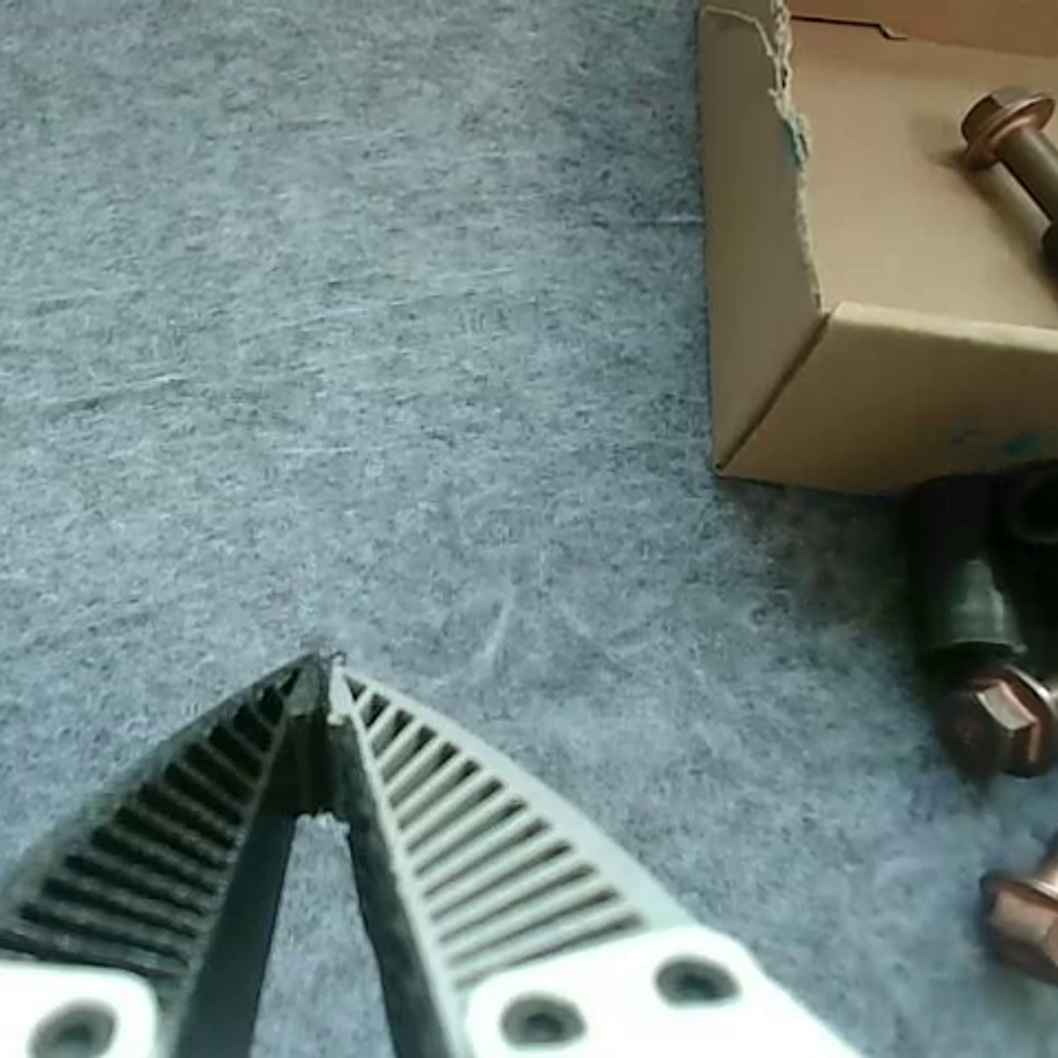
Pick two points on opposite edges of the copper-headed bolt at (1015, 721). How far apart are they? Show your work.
True span ~ 1.8 cm
Endpoints: (1015, 666), (1015, 774)
Span in pixels = 774 - 666 = 108 px
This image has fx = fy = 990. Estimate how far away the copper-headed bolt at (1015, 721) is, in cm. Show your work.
Distance = focal length * true span / span in pixels = 990 * 1.8 / 108 = 16.5 cm
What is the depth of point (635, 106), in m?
0.253
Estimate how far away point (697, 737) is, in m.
0.180
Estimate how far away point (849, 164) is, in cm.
24.6
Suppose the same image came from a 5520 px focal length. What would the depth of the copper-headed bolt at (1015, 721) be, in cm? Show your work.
Distance = focal length * true span / span in pixels = 5520 * 1.8 / 108 = 92.0 cm
